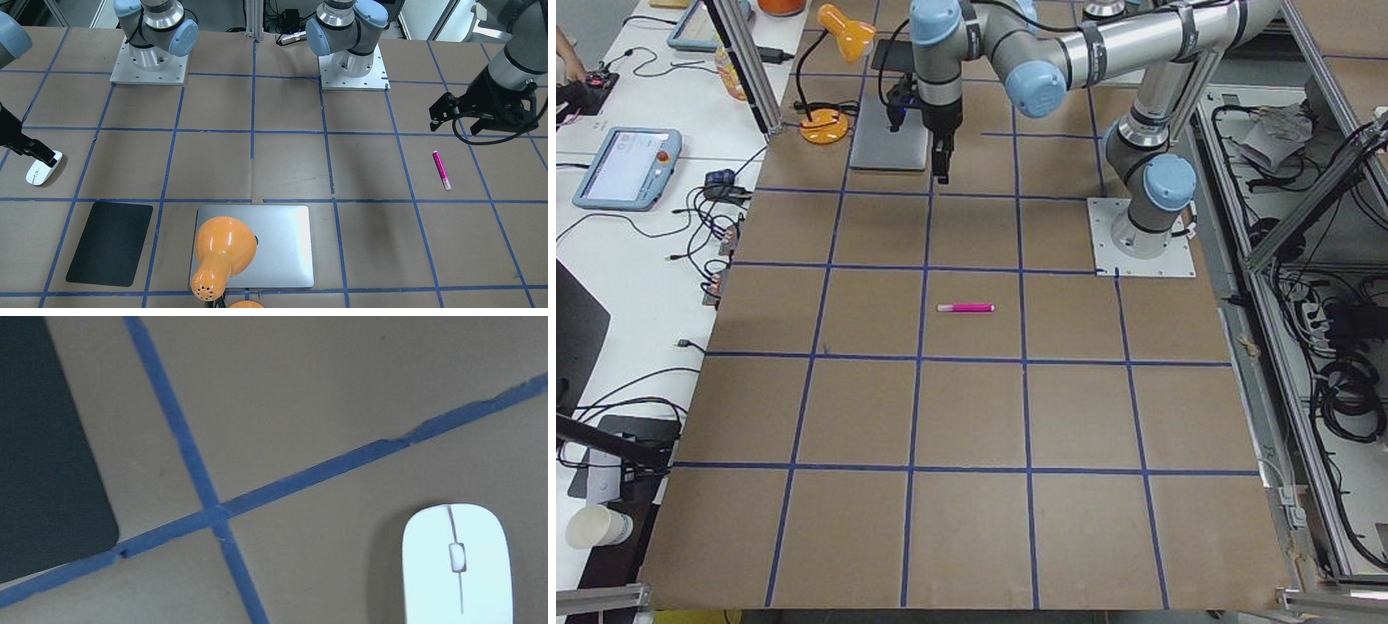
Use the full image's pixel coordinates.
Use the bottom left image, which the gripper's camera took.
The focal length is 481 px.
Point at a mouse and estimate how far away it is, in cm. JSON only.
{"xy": [457, 598], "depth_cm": 25.7}
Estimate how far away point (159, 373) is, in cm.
26.1
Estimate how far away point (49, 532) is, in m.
0.273
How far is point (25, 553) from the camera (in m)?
0.274
